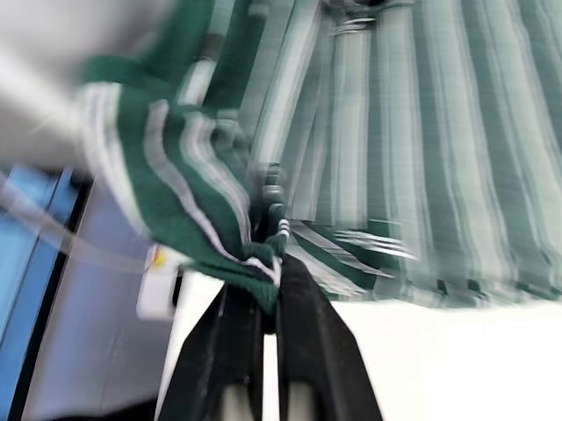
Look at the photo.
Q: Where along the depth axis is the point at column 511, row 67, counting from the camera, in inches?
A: around 6.8 inches
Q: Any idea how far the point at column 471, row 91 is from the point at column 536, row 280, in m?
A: around 0.128 metres
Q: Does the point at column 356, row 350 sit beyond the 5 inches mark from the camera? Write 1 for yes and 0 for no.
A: 0
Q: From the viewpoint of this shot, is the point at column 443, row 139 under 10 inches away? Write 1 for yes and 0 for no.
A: 1
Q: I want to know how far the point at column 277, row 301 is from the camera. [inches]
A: around 2.5 inches
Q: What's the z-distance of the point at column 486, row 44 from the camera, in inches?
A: around 7.4 inches
